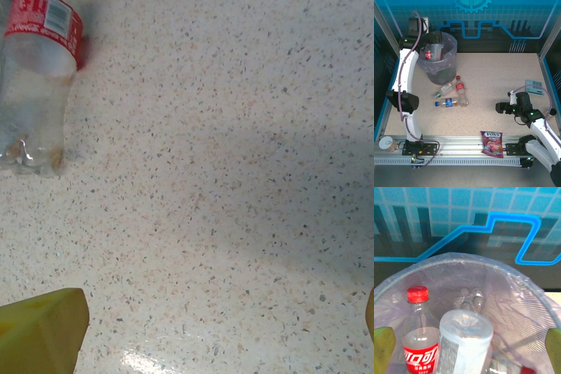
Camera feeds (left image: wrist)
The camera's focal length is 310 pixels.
Say whether the arm needs to shift left or right to align with the red-labelled bottle at (35, 75). -> Left.
How much up-down offset separates the red-labelled bottle at (35, 75) from the TCP's approach line in the tool frame? Report lengths in centimetres. Round it. -> Up 5 centimeters.
